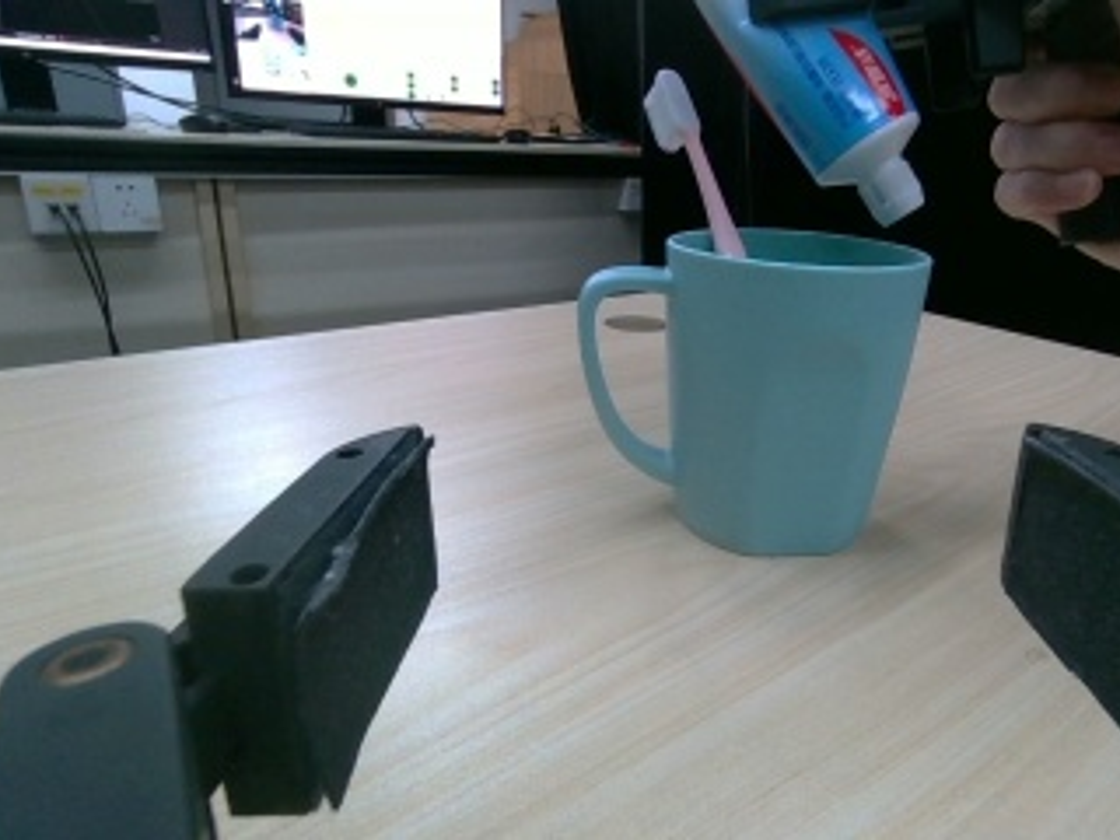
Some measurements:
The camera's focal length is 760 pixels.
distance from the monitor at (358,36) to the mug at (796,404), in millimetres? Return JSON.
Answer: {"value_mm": 1702}
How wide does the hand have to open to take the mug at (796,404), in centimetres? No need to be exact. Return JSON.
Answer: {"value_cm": 11}
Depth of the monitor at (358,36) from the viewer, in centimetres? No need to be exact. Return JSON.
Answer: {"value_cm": 159}
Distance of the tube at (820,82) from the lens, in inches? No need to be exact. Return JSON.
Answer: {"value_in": 9}
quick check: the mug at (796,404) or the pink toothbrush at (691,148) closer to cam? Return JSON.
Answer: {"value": "mug"}
